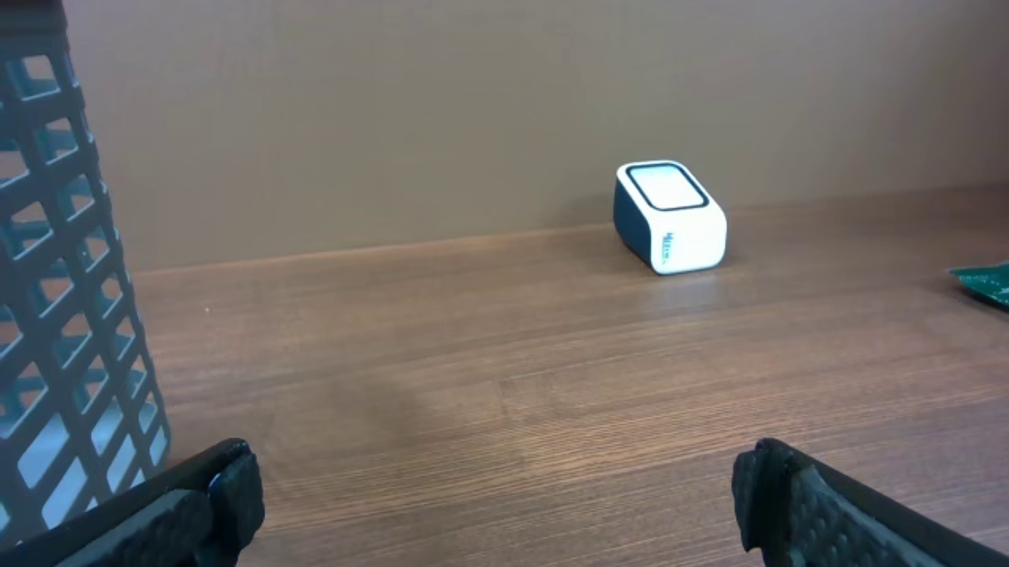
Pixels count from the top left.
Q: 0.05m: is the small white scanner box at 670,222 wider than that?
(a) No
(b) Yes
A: (b) Yes
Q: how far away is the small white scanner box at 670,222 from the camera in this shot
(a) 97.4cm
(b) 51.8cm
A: (b) 51.8cm
